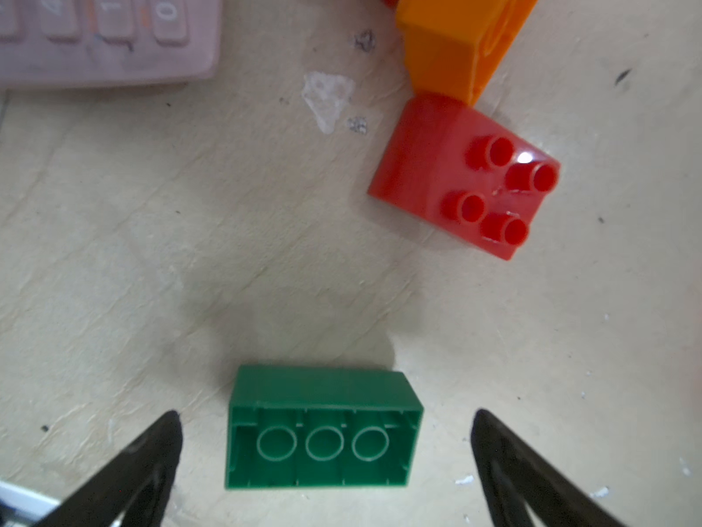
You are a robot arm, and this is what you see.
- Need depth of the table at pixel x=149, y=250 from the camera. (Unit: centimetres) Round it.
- Its depth is about 9 centimetres.
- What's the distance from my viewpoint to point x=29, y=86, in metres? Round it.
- 0.06 metres, roughly.
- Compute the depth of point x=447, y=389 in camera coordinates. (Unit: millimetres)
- 133 millimetres.
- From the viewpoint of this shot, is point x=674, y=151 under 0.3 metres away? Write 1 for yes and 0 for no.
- 1
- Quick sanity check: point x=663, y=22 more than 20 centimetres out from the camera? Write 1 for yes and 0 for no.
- 0
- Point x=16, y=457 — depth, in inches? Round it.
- It's about 4 inches away.
